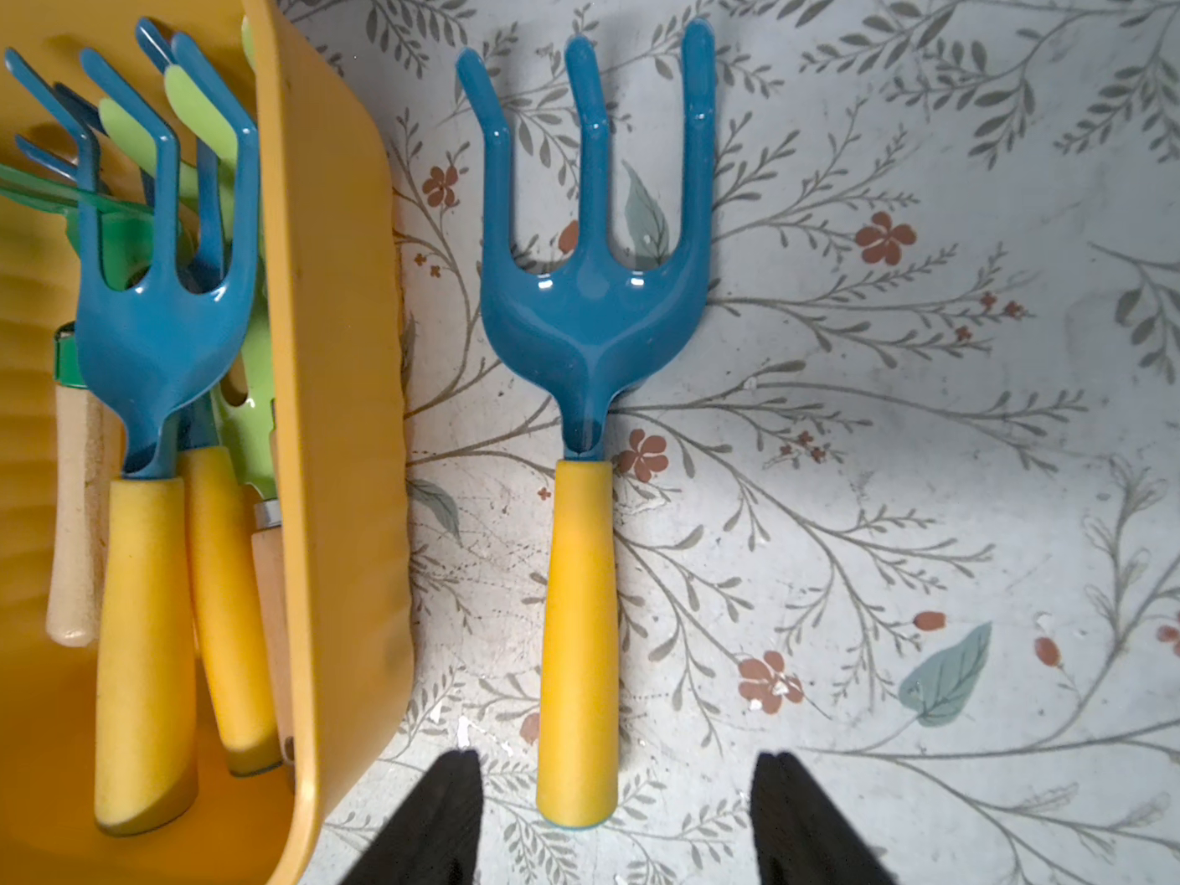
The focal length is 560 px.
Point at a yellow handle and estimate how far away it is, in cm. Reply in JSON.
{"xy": [576, 779], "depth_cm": 16.8}
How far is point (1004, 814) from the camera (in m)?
0.166
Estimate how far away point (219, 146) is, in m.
0.176
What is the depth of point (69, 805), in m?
0.183
